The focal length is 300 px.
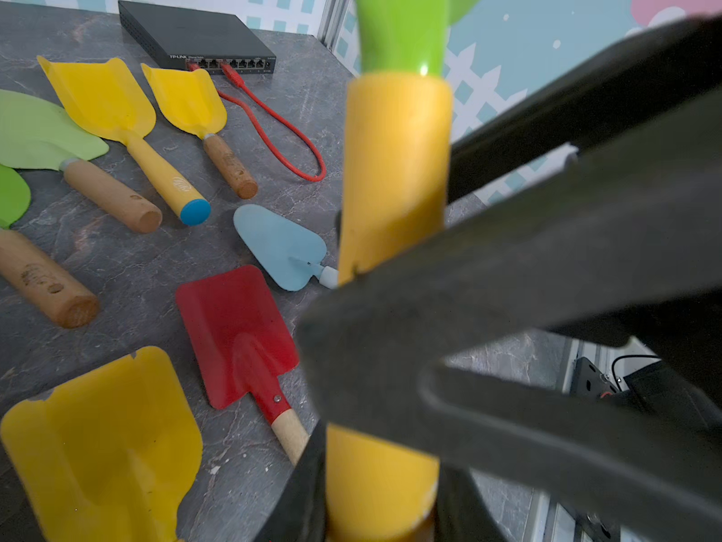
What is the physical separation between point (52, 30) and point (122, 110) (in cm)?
14.6

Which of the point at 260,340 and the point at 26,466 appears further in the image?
the point at 260,340

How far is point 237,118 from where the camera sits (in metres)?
0.387

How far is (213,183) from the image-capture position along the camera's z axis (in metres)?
0.318

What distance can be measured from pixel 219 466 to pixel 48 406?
0.093 meters

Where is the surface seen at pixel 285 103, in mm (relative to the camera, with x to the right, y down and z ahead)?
(-112, -236, 453)

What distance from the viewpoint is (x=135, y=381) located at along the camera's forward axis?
0.621 ft

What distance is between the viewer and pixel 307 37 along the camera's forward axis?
0.614 m

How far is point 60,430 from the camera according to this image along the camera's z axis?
0.546 ft

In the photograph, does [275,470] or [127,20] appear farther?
[127,20]

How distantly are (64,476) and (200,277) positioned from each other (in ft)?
0.444

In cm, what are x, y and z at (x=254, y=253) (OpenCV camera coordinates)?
(-9.8, -1.6, 28.5)

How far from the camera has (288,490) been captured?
0.068m

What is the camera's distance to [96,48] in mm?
351

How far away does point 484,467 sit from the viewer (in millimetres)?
44

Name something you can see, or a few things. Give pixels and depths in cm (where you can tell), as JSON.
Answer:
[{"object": "light blue trowel", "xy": [282, 244], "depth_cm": 29.9}, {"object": "yellow handle", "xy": [395, 164]}]

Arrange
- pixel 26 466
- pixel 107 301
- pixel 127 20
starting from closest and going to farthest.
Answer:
pixel 26 466
pixel 107 301
pixel 127 20

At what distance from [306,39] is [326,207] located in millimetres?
446
